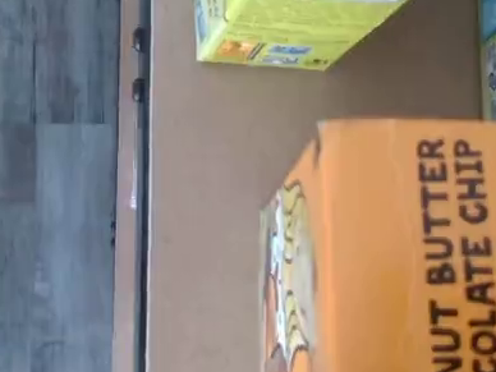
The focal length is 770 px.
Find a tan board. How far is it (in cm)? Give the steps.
Location: (225, 183)
Edges: (152, 107), (479, 111)
Size in the image = sqrt((479 - 152)^2 + (111 - 107)^2) = 327 px
True size ≈ 12.3 cm
Depth = focal length * true size / size in the image = 770 * 12.3 / 327 = 29.0 cm
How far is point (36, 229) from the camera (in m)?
0.950
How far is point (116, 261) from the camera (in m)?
0.899
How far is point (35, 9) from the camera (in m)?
1.014
